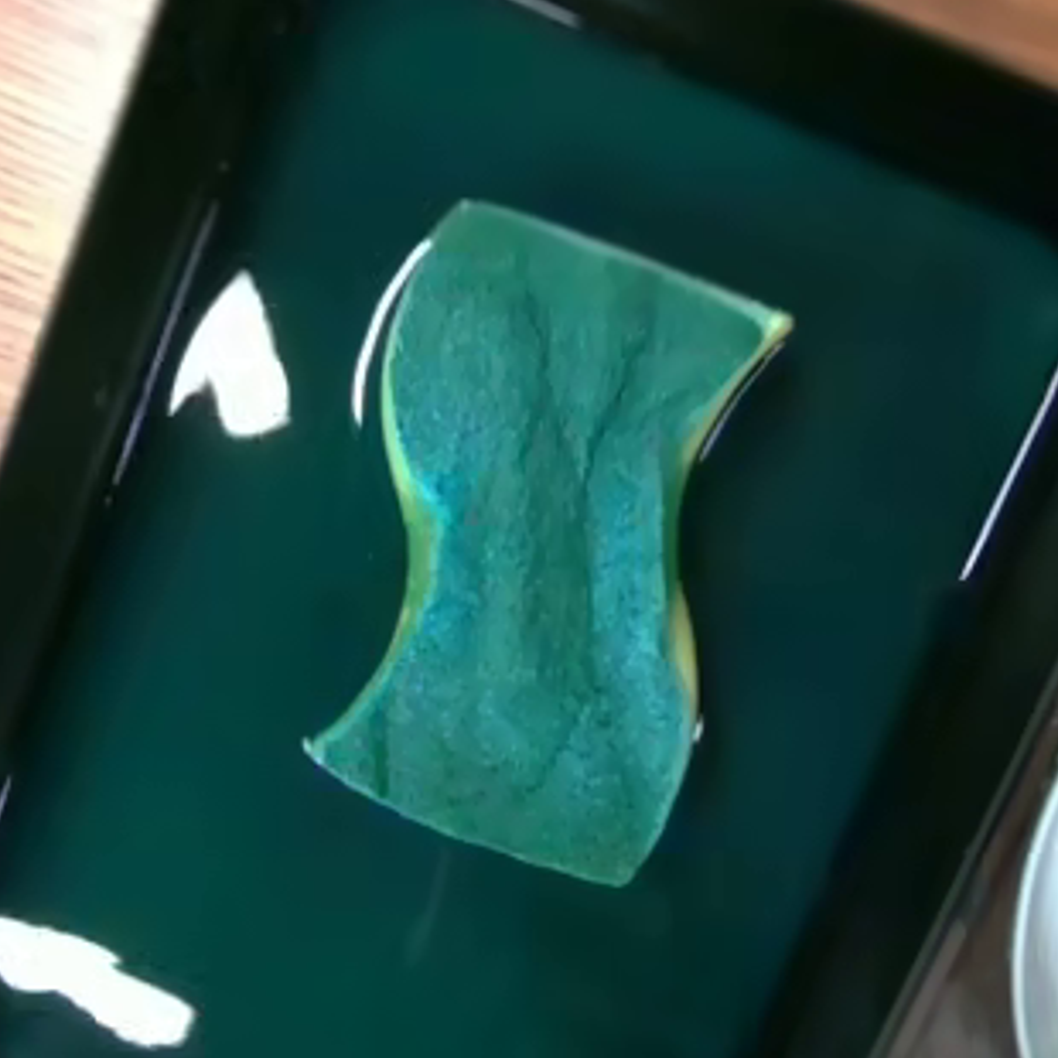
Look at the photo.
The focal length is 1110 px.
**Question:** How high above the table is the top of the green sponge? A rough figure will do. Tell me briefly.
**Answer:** It reaches 3 cm.

